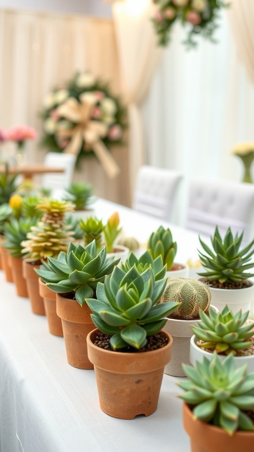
### Does the terracotta pot seen at (x=128, y=378) measure less than 63 mm from side to side? Return a boolean.
False

### For a two-finger grasp, how wide is the succulent plant seen at (x=129, y=307)? Measure in millimeters. Just the number.
95

### Straight-line distance, the succulent plant seen at (x=129, y=307) to the white ceramic pot seen at (x=179, y=344)? Measure in millimeters. Just the number.
101

### How far off is the succulent plant seen at (x=129, y=307) from whoever took this picture? Measure in millimeters. Just the number.
930

